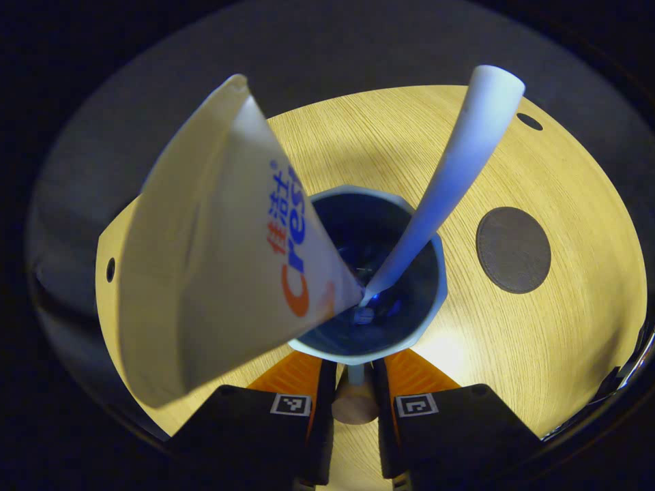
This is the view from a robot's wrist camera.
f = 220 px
How far off is point [535, 204] from whoever took this picture in centimeters? Answer in JSON.
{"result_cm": 19.0}
camera to point [338, 127] distance pls
Measure in centimeters. Answer in JSON.
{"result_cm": 28.0}
I'd like the distance from the camera to point [396, 176]. Measure in centimeters. Answer in JSON.
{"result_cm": 24.6}
Depth reading at point [357, 168] in centimeters? Answer in JSON.
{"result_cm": 25.9}
For the log: distance between point [338, 127] and point [535, 204] in centimeters? Answer in JSON.
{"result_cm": 31.1}
